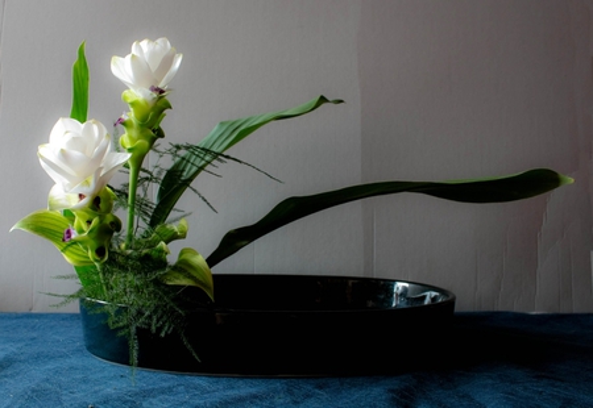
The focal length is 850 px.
Along its longest axis, how long is the long curved green leaf at x=359, y=192?
A) 0.246 m
B) 0.578 m
C) 0.161 m
D) 0.377 m
Answer: D)
closest to cam between the long curved green leaf at x=359, y=192 and the white flower at x=78, y=162?
A) the long curved green leaf
B) the white flower
Answer: B)
What's the span of the black ceramic bowl along its longest direction?
A) 0.327 m
B) 0.198 m
Answer: A)
Distance of the black ceramic bowl from the lens?
A) 1.201 m
B) 0.741 m
Answer: B)
width of the green stem at x=132, y=198?
Answer: 0.006 m
width of the white flower at x=78, y=162?
A) 0.042 m
B) 0.076 m
C) 0.023 m
Answer: B)
